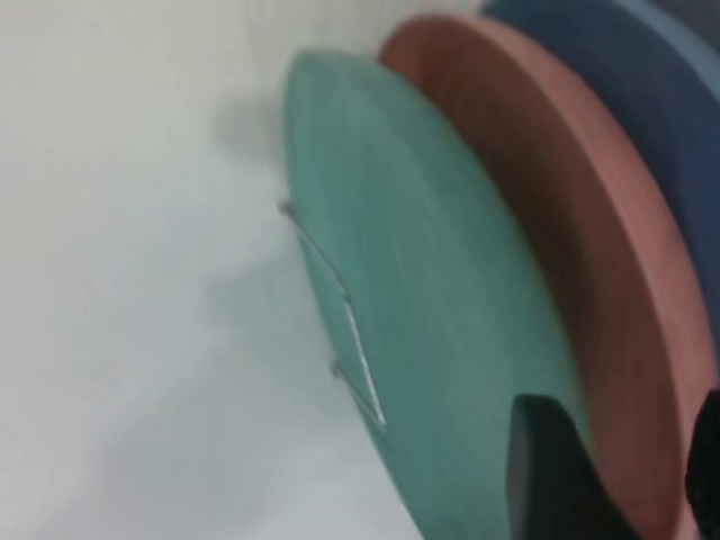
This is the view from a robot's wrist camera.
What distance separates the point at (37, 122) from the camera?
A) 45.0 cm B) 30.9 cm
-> B
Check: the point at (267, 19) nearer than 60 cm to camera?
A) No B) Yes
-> B
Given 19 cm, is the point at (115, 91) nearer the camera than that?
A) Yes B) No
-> B
